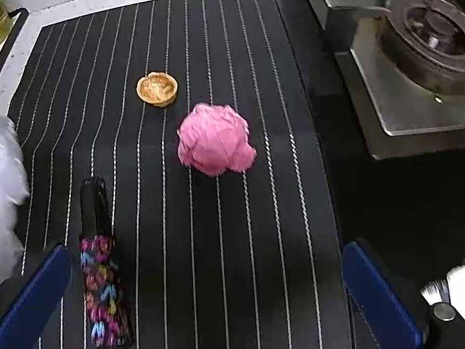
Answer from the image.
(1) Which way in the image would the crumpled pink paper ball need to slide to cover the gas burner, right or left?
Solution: Right.
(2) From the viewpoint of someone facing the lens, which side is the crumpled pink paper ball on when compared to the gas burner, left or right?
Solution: Right.
